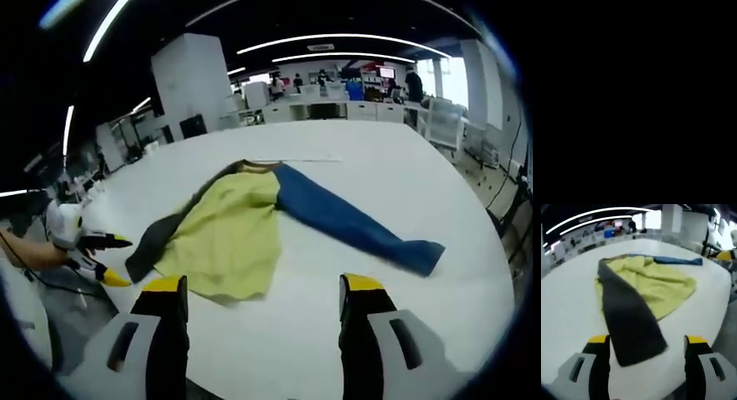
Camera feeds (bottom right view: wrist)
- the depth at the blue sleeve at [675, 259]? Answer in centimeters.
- 37.6 centimeters
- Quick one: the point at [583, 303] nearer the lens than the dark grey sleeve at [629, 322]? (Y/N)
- N
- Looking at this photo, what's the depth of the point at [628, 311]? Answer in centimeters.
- 15.4 centimeters
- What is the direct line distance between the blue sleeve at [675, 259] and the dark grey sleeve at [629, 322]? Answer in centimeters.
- 39.5 centimeters
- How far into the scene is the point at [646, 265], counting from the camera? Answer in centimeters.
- 31.7 centimeters
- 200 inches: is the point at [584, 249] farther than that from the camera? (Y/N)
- N
